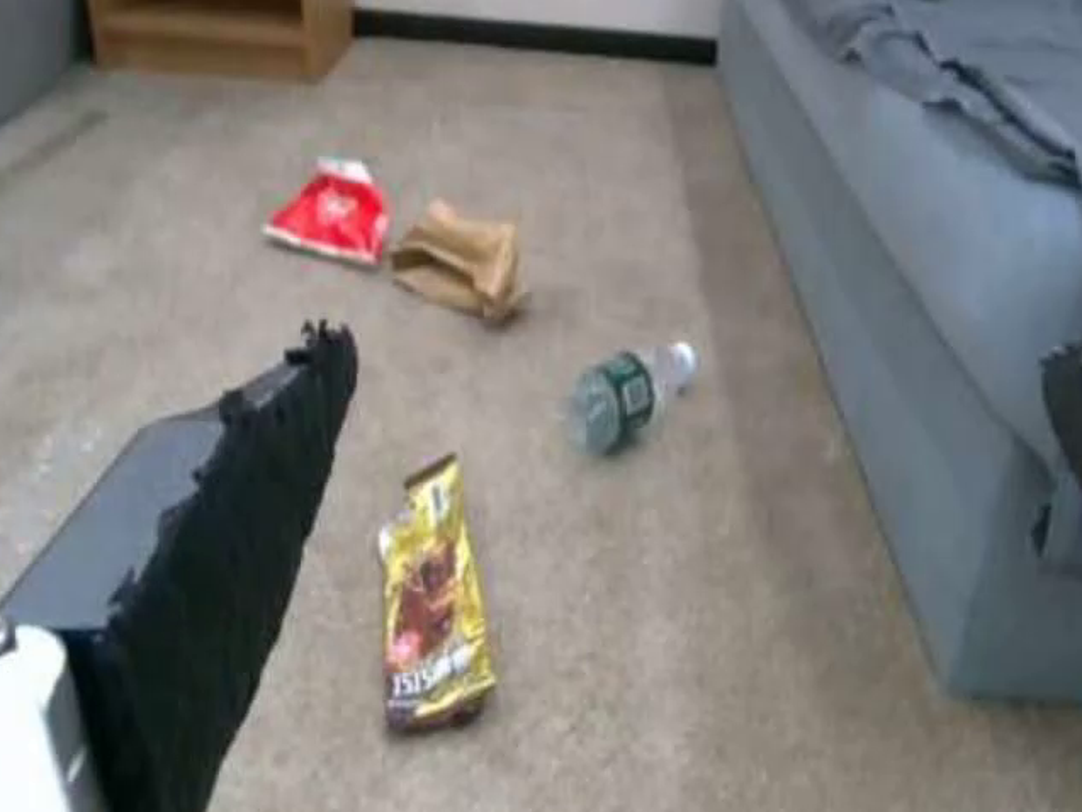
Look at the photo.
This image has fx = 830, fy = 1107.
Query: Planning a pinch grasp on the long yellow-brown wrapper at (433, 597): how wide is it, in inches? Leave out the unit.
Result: 3.0
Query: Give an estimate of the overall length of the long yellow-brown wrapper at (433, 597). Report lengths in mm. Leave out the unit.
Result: 199
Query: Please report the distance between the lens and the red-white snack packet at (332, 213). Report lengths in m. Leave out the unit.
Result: 1.053
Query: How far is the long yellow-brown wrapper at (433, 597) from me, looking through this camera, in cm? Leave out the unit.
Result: 63.6
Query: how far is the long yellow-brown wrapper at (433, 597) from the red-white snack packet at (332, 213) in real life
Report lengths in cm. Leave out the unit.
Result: 55.1
